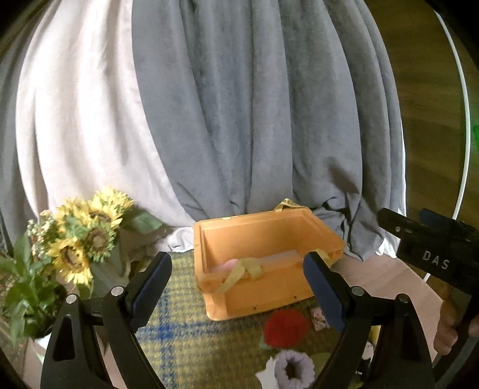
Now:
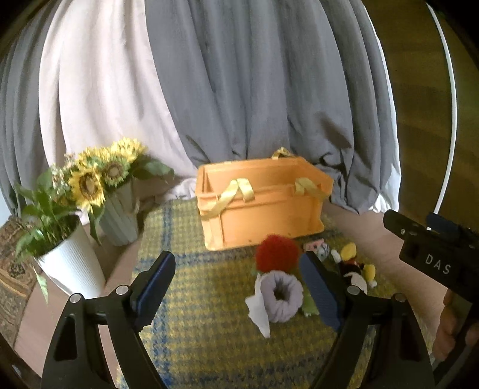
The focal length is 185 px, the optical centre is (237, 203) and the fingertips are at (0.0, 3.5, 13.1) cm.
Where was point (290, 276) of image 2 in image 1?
[301, 354]
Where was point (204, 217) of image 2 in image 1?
[205, 293]
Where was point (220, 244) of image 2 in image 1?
[223, 314]
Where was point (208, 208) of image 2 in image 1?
[212, 289]
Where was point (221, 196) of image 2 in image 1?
[227, 278]
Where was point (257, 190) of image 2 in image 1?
[265, 269]
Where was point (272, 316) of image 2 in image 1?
out of view
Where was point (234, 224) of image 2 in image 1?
[238, 296]
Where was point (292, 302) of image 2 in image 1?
[305, 379]
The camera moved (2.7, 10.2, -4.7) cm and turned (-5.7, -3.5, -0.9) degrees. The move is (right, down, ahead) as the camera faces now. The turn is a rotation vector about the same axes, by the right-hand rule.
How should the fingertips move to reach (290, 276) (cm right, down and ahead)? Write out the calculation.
Same point in image 1: (301, 354)
Lens distortion: too large to triangulate
Estimated depth ≈ 26.4 cm
Right of the camera ≈ 8.3 cm
Down from the camera ≈ 11.3 cm
From the fingertips = (right, down, depth) - fingertips = (8.3, 11.3, 26.4) - (0.0, 3.5, 13.1) = (8.3, 7.8, 13.3) cm
If I closed now, would that point be between the fingertips? no
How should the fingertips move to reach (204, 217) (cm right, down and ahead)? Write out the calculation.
Same point in image 1: (205, 293)
Lens distortion: too large to triangulate
Estimated depth ≈ 36.2 cm
Right of the camera ≈ -6.6 cm
Down from the camera ≈ 2.8 cm
From the fingertips = (right, down, depth) - fingertips = (-6.6, 2.8, 36.2) - (0.0, 3.5, 13.1) = (-6.6, -0.7, 23.1) cm
If I closed now, would that point be between the fingertips? no
